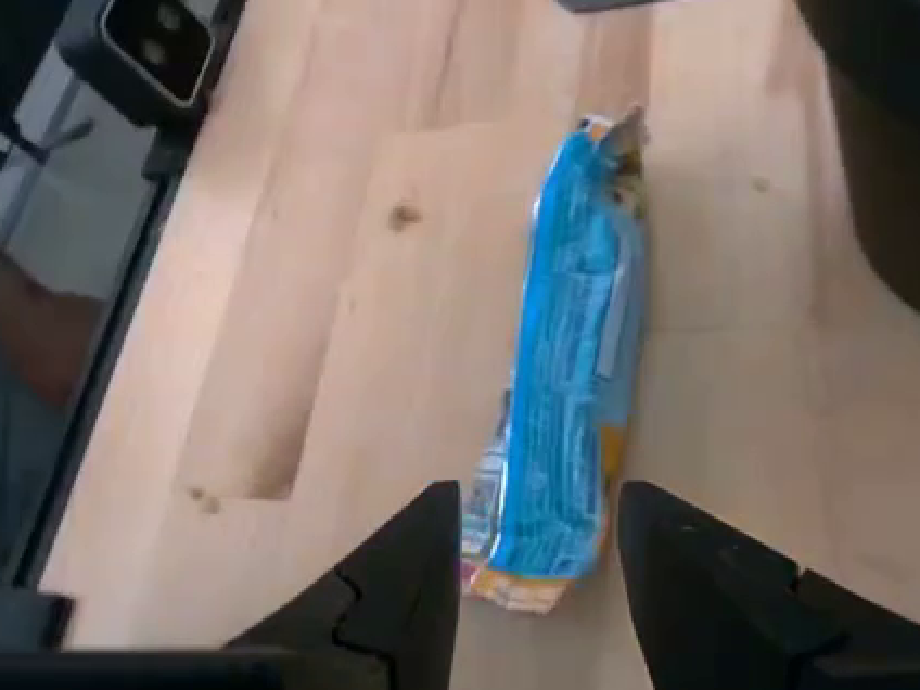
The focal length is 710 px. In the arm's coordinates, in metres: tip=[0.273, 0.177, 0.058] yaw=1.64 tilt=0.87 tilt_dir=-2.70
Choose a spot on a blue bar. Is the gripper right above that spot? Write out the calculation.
Blue bar: pixel (565, 356)
Where the gripper would land: (627, 575)
Offset right in the picture ≈ -0.006 m
Offset up in the picture ≈ 0.046 m
Picture right, in the arm's axes = (cos(yaw), sin(yaw)) = (cos(1.64), sin(1.64)) = (-0.069, 0.998)
Picture up, in the arm's axes = (-sin(yaw), cos(yaw)) = (-0.998, -0.069)
Move = offset right * picture right + offset up * picture up = -0.006 * (-0.069, 0.998) + 0.046 * (-0.998, -0.069) = (-0.045, -0.009) m
Goal = tip + move = (0.273, 0.177) + (-0.045, -0.009) = (0.228, 0.168) m
Length of the move = sqrt((-0.045)^2 + (-0.009)^2) = 0.046 m
Lined up (within 0.02 m)? 0.046 >= 0.02, so no
